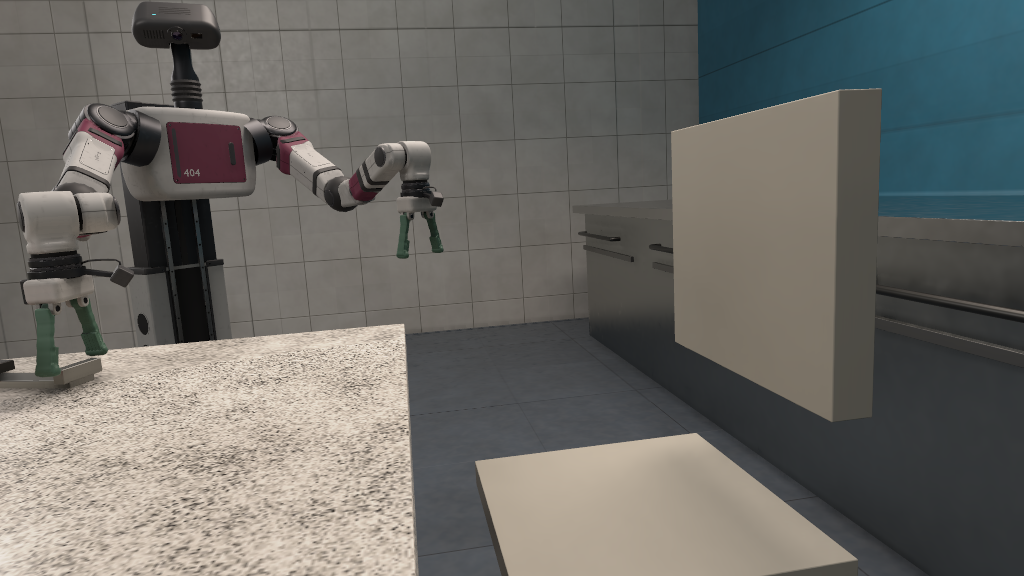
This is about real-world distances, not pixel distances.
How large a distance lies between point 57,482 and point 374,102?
422.2cm

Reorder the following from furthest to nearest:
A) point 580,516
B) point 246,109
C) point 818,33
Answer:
point 246,109 → point 818,33 → point 580,516

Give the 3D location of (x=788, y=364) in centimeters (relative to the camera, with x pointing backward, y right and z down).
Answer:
(-90.6, 39.7, 11.0)

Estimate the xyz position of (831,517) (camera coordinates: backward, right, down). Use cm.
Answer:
(-187.8, 95.1, 68.3)

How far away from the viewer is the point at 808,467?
203.7 centimetres

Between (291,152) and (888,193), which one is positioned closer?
(291,152)

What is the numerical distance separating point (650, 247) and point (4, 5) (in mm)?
4347

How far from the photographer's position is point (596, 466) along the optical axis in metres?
1.192

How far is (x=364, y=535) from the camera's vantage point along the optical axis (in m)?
0.473

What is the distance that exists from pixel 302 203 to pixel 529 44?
201.7 cm

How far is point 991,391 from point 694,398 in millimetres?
1498

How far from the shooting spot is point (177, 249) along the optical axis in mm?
1603

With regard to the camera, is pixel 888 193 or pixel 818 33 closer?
pixel 888 193

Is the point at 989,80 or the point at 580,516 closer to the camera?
the point at 580,516

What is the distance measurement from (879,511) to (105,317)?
468.1 centimetres

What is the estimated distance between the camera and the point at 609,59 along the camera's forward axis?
4757 mm

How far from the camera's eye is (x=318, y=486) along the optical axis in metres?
0.559

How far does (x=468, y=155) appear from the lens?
4670 mm

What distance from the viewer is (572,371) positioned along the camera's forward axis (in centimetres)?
353.8

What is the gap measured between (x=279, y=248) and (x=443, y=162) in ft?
4.376

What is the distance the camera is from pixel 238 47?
4.300 meters

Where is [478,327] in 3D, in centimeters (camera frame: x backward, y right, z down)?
(-485.6, -25.8, 30.4)

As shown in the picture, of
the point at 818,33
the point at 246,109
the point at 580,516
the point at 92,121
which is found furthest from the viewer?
the point at 246,109
